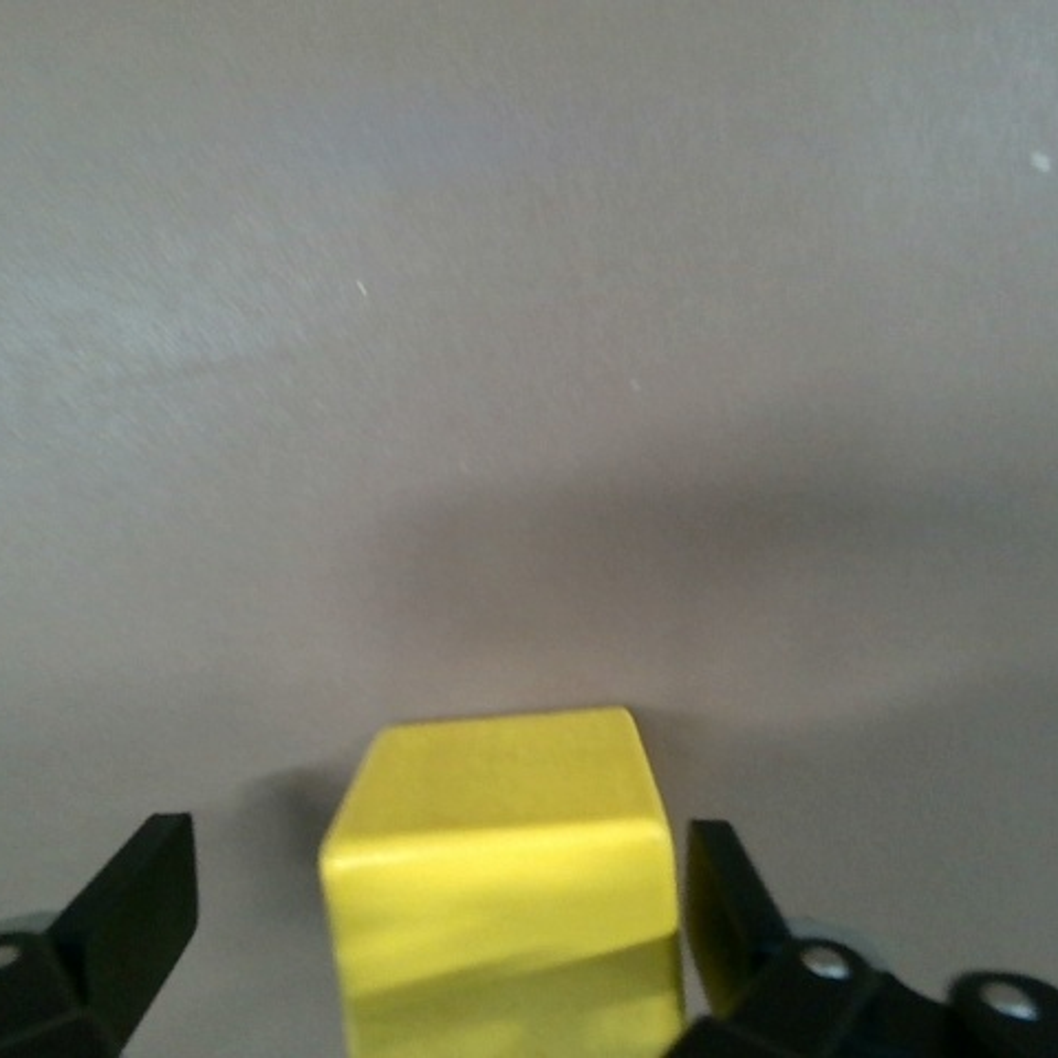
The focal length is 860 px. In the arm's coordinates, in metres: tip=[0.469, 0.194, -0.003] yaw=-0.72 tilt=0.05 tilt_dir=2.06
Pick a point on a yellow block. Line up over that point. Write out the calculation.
Yellow block: at (501, 871)
Going straight down, the gripper lands at: (449, 842)
Offset right in the picture ≈ 0.012 m
Offset up in the picture ≈ 0.018 m, ignoring height (the point only appears below the landing spot because of the viewpoint)
Picture right, in the arm's axes = (cos(yaw), sin(yaw)) = (cos(-0.72), sin(-0.72)) = (0.752, -0.659)
Picture up, in the arm's axes = (-sin(yaw), cos(yaw)) = (0.659, 0.752)
Move = offset right × picture right + offset up × picture up = 0.012 × (0.752, -0.659) + 0.018 × (0.659, 0.752) = (0.021, 0.006) m
New position = tip + move = (0.469, 0.194) + (0.021, 0.006) = (0.490, 0.200) m
Length of the move = √(0.021² + 0.006²) = 0.022 m
Lined up before moving (within 0.02 m)? 0.022 ≥ 0.02, so no
